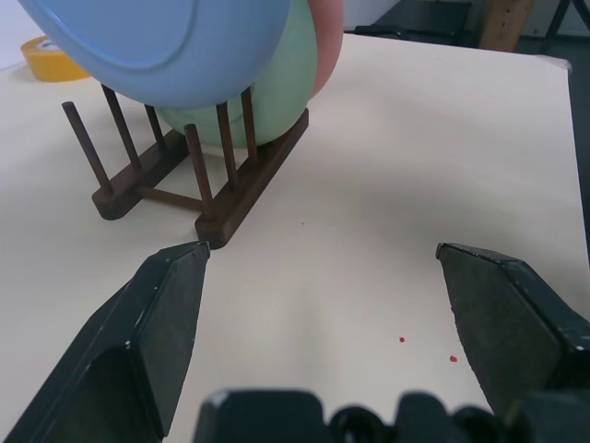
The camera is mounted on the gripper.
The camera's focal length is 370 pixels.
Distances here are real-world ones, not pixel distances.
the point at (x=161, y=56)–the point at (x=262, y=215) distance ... 14.0 centimeters
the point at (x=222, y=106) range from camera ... 23.6 centimeters
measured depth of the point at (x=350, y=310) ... 22.3 centimeters
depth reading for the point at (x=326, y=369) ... 19.7 centimeters
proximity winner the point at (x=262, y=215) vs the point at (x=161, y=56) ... The point at (x=161, y=56)
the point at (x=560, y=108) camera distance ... 41.1 centimeters
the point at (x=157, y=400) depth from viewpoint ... 6.5 centimeters
